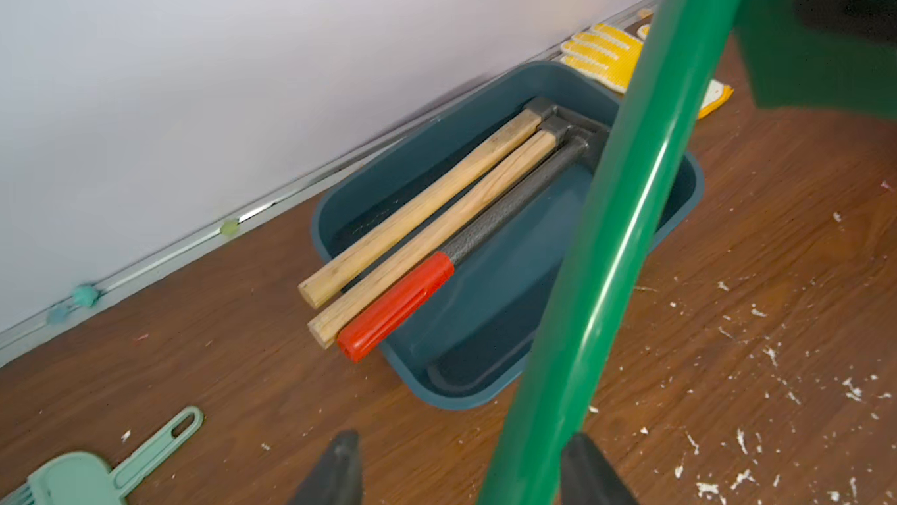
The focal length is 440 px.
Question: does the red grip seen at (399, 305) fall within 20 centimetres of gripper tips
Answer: no

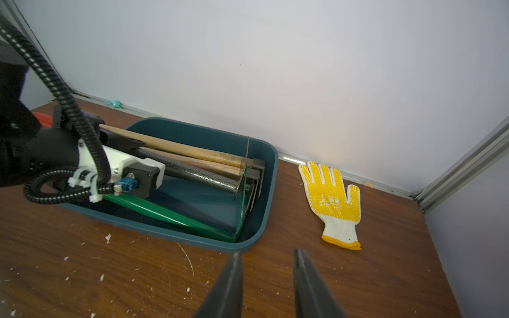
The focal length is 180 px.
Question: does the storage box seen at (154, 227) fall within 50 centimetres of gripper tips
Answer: yes

